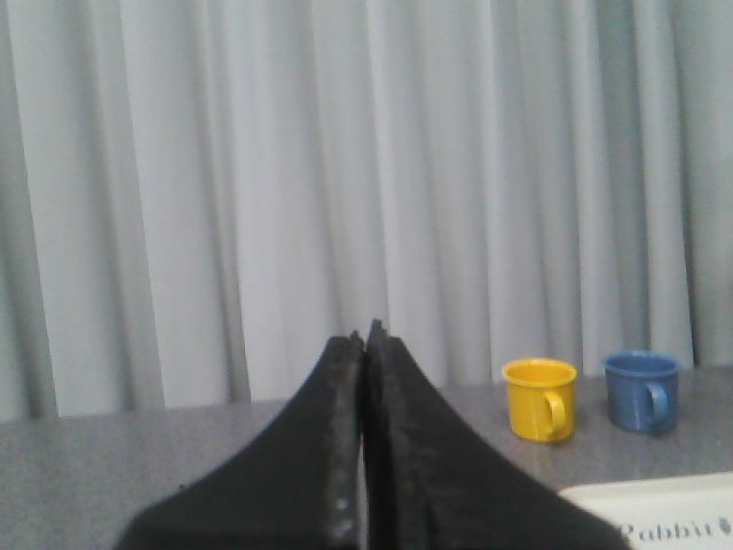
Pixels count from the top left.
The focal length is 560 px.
[request] Estimate the real-world distance between pixel (436, 30) and pixel (167, 304).
[reply] about 51.1 cm
[request] How far into the scene is pixel (378, 264), counting from the camera?
[reply] about 77.5 cm
[request] How far does the camera sit from pixel (639, 259)?
[reply] about 77.0 cm
[request] How far into the scene is pixel (436, 30), counting from the camera?
[reply] about 73.7 cm
[request] Check: pixel (167, 304) nearer than 200 cm to camera? Yes or no?
[reply] yes
